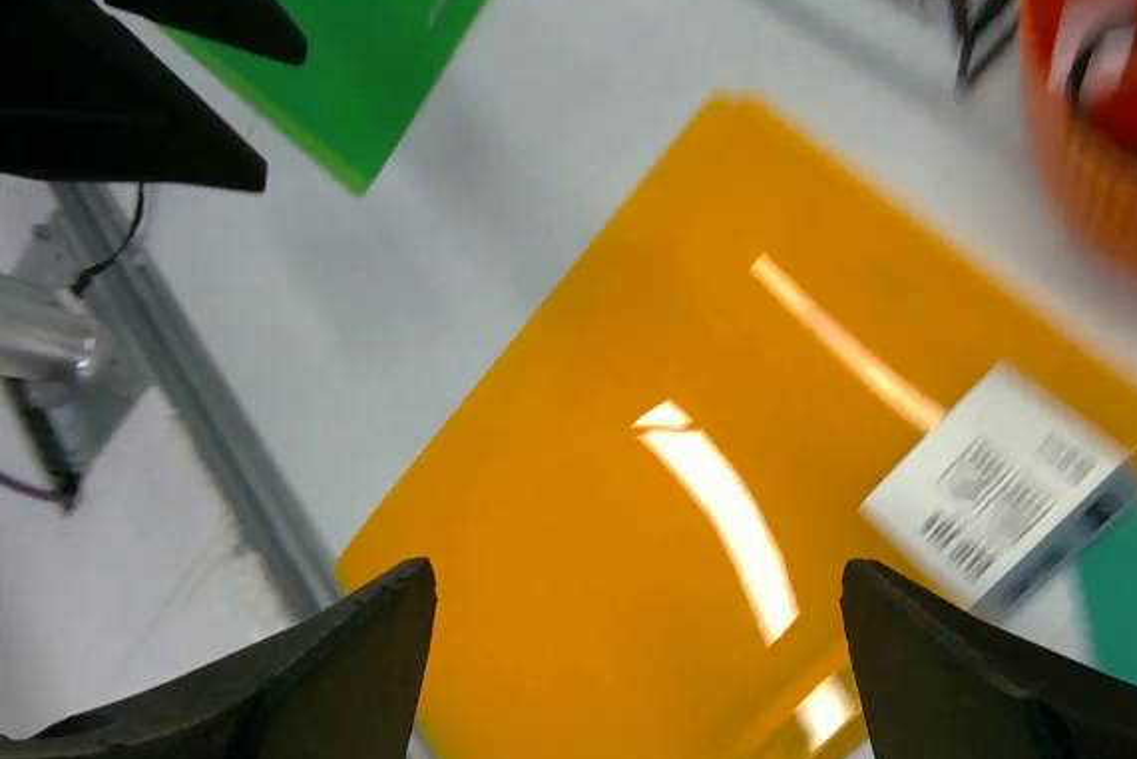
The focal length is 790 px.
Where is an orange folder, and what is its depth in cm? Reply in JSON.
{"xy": [634, 520], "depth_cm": 34.2}
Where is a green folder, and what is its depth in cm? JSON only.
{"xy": [383, 32], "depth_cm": 45.8}
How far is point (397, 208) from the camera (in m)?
0.435
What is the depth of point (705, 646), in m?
0.318
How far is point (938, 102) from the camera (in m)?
0.312
